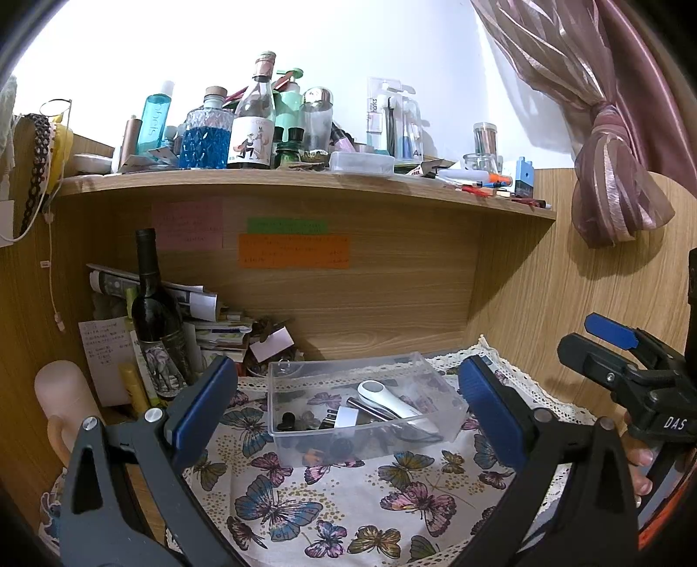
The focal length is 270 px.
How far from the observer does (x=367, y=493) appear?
9.61 inches

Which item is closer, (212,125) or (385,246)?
(212,125)

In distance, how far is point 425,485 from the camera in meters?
0.252

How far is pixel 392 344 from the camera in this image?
59.0 cm

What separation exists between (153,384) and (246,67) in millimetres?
574

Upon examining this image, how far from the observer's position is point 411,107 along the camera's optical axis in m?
0.430

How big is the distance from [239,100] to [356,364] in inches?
19.10

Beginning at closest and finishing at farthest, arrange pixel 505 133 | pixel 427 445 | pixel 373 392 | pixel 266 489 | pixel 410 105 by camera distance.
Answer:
pixel 266 489 < pixel 427 445 < pixel 373 392 < pixel 410 105 < pixel 505 133

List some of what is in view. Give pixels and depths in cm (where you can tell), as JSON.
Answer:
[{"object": "curtain", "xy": [610, 131]}, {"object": "white power adapter", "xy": [346, 417], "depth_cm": 33.9}, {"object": "wooden shelf", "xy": [305, 181], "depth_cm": 25.0}, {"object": "dark wine bottle", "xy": [155, 314], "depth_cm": 26.4}, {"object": "clear plastic box", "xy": [283, 419]}, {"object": "butterfly-print cloth", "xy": [349, 515]}]

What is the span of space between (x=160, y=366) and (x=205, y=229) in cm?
25.4

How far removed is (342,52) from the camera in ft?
1.346

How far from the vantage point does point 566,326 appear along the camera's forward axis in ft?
1.142

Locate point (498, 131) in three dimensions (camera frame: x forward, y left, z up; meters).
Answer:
(0.516, -0.376, 0.377)

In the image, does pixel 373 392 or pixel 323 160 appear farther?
pixel 373 392

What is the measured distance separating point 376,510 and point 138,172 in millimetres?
445

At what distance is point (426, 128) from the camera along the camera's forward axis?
19.79 inches

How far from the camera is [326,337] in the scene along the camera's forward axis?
0.541 meters

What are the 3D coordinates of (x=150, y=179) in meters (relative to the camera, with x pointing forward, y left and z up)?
(0.201, 0.199, 0.103)
